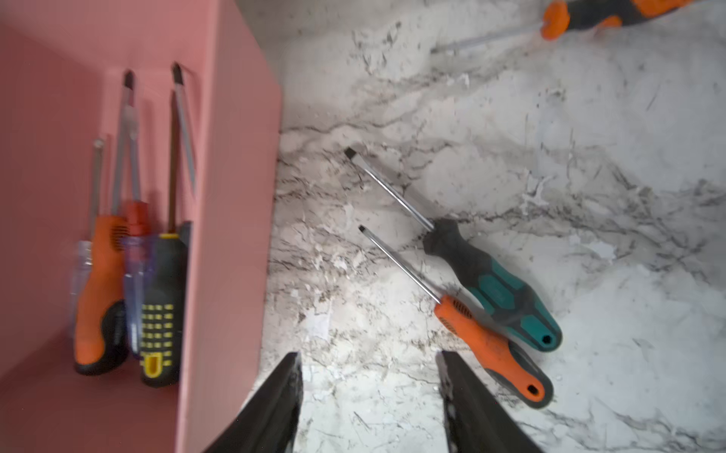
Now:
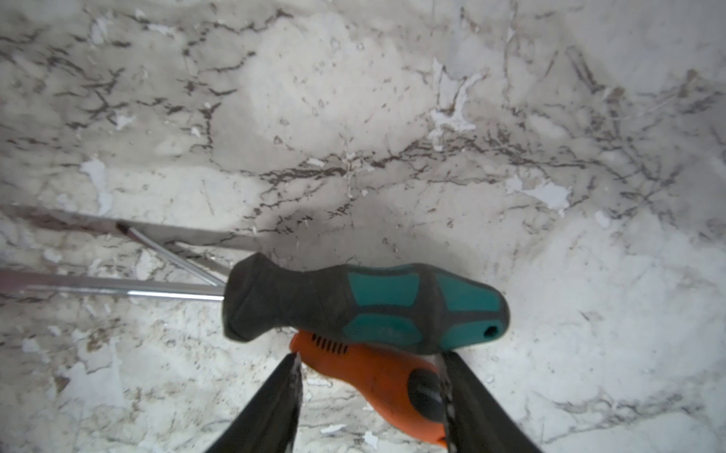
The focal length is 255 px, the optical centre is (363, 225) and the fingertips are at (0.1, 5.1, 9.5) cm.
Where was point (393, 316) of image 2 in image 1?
[505, 288]
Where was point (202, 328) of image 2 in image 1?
[377, 300]
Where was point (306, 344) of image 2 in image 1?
[449, 306]
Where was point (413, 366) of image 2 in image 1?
[509, 338]
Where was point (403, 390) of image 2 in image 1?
[507, 348]
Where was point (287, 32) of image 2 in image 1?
[448, 152]
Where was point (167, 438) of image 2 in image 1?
[343, 367]
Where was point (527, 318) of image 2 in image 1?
[587, 334]
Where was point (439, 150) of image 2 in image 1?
[526, 214]
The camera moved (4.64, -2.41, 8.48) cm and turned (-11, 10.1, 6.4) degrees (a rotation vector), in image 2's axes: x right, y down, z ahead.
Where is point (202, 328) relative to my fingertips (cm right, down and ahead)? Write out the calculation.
In image 1: (377, 300)
Lens distortion: small
Corrected for the turn = (377, 300) rotated by (11, -10.1, -6.4) degrees = (337, 250)
Shift in x = 337 - 202 = 135 px
Pixels from centre = 337 - 363 = -26 px
Depth = (focal length · move right - pixels from centre · move ahead) / shift = (255 · 4.64 - (-26) · 8.48) / 135 = (1183.2 - (-220.48)) / 135 = 1403.68 / 135 = 10.4 cm
Right of the camera ≈ -6.6 cm
Down from the camera ≈ 3.9 cm
From the fingertips = (right, down, depth) - fingertips = (-6.6, 3.9, 10.4) - (0.1, 5.1, 9.5) = (-6.7, -1.2, 0.9) cm
Would the fingertips close on that exact spot? no
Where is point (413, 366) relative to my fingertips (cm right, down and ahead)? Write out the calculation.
In image 1: (509, 338)
Lens distortion: small
Corrected for the turn = (509, 338) rotated by (11, -10.1, -6.4) degrees = (456, 265)
Shift in y = 265 - 366 = -101 px
Pixels from centre = 265 - 225 = 40 px
Depth = (focal length · move down - pixels from centre · move ahead) / shift = (255 · (-2.41) - 40 · 8.48) / (-101) = (-614.55 - 339.2) / (-101) = -953.75 / (-101) = 9.4 cm
Right of the camera ≈ 1.9 cm
Down from the camera ≈ 4.9 cm
From the fingertips = (right, down, depth) - fingertips = (1.9, 4.9, 9.4) - (0.1, 5.1, 9.5) = (1.8, -0.2, -0.1) cm
Would the fingertips close on that exact spot? yes
